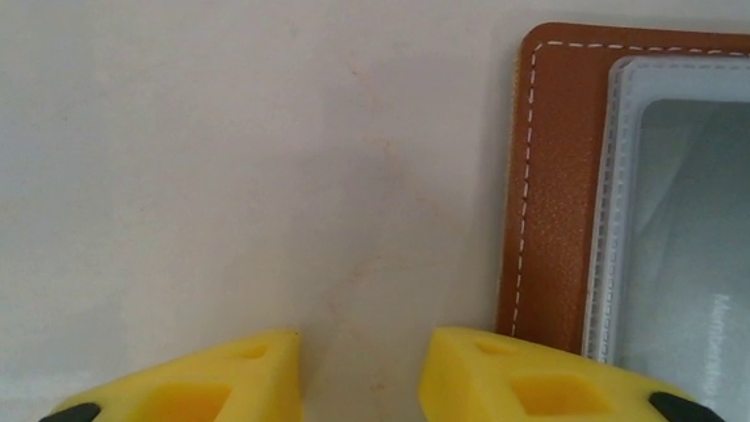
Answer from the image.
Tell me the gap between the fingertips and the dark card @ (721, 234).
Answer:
0.059 meters.
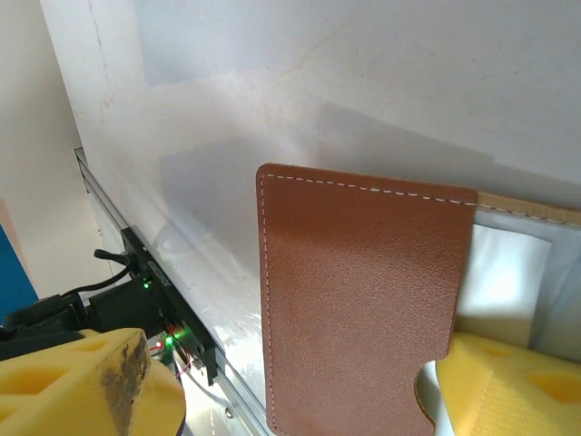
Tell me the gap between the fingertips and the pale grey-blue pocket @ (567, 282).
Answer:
0.063 meters.
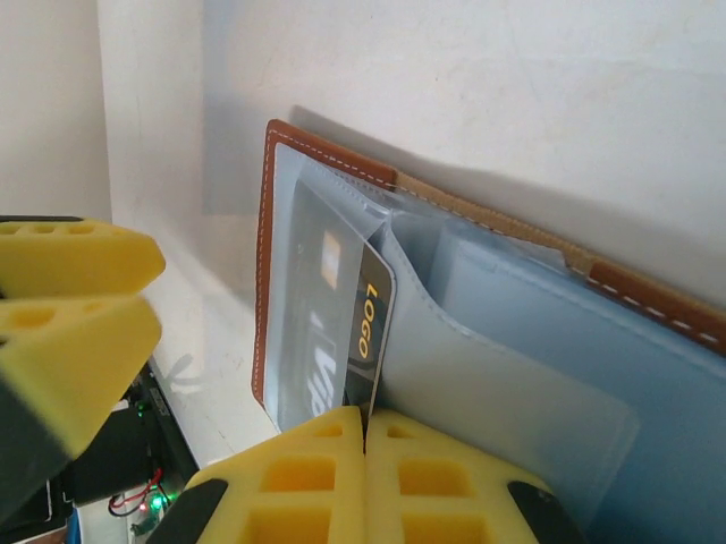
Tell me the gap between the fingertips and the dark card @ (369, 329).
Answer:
0.023 meters.
